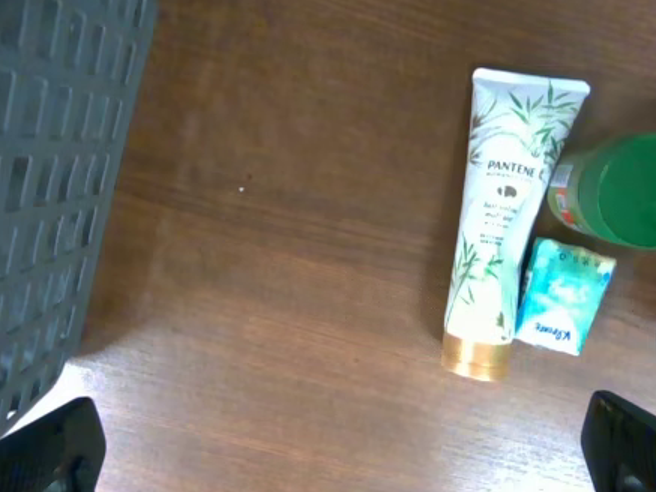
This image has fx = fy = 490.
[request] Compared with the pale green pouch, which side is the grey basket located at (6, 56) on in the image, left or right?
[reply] Left
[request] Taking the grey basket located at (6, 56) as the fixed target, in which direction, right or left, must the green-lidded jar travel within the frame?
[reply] Left
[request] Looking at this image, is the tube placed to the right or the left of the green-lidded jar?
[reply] Left
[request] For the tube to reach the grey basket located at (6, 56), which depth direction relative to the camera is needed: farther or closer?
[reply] Closer
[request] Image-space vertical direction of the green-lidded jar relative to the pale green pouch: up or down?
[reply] Up
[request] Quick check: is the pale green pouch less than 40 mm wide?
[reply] No
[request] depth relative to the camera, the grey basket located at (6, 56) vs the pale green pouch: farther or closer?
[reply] Closer
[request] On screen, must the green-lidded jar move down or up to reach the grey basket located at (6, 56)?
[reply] Up
